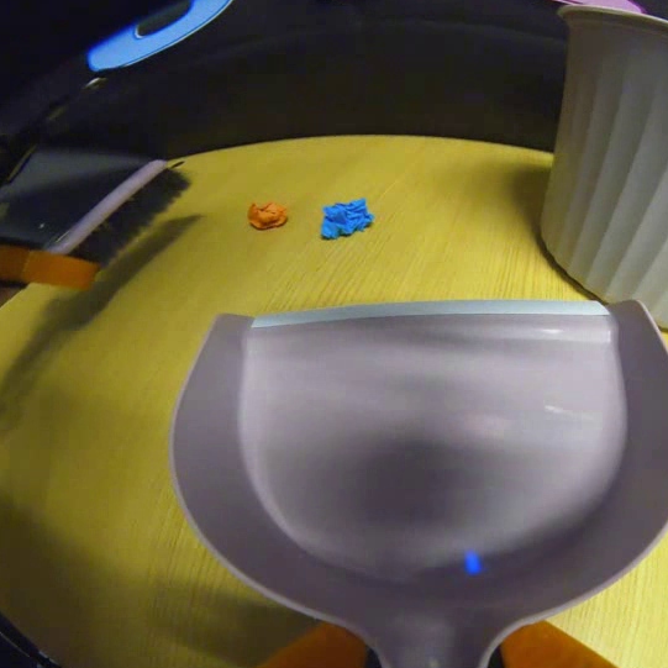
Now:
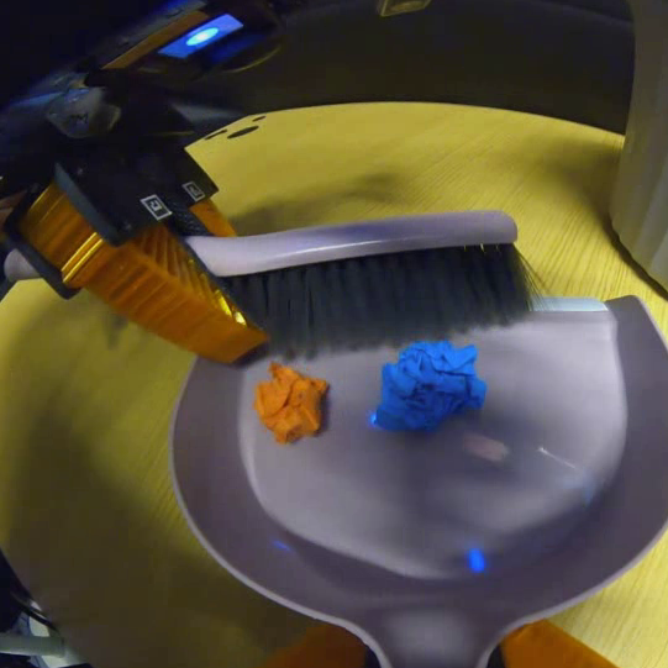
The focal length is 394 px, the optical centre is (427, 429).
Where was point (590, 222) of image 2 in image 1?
[528, 237]
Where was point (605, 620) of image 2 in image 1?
hidden
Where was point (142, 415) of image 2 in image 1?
[154, 465]
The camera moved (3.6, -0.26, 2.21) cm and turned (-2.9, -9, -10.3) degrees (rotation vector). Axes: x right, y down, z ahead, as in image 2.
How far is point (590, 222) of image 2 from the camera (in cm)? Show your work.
Match in image 1: (528, 237)
Lens distortion: too large to triangulate
Estimated depth ≈ 21.0 cm
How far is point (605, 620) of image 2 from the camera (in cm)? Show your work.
Match in image 1: hidden, so can't triangulate
Estimated depth ≈ 11.7 cm
